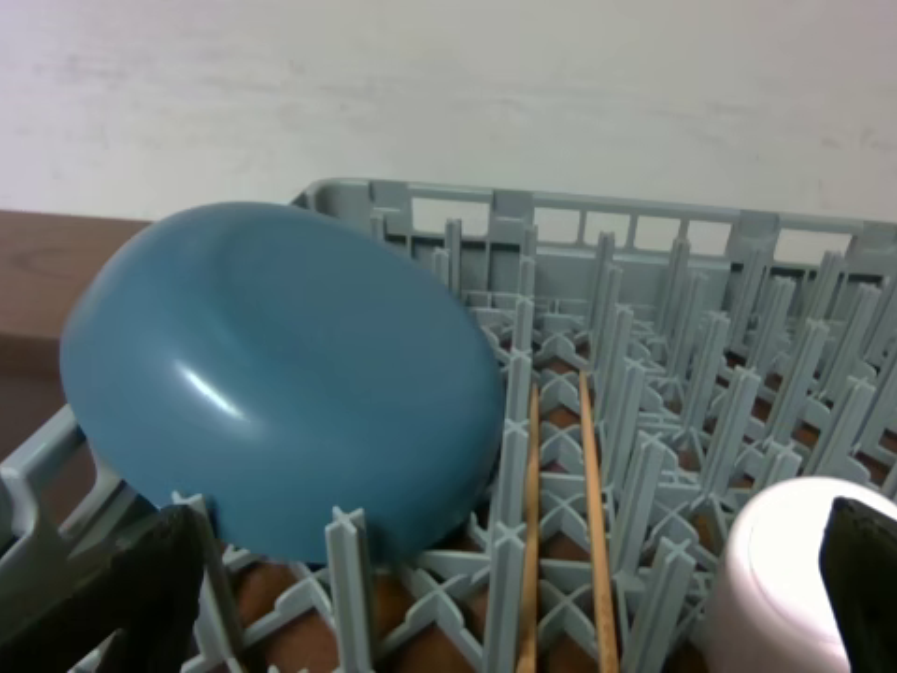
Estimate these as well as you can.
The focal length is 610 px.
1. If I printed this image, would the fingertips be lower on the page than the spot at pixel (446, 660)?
no
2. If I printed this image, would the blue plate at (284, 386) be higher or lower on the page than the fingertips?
higher
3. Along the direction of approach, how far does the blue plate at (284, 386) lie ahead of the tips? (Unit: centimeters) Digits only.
11.6
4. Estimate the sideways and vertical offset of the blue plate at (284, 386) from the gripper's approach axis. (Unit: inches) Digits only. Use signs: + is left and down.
+3.2, +1.4
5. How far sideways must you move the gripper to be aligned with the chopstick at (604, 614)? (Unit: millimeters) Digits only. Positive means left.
-37
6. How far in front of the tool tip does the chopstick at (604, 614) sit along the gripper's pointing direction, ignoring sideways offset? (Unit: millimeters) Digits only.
109
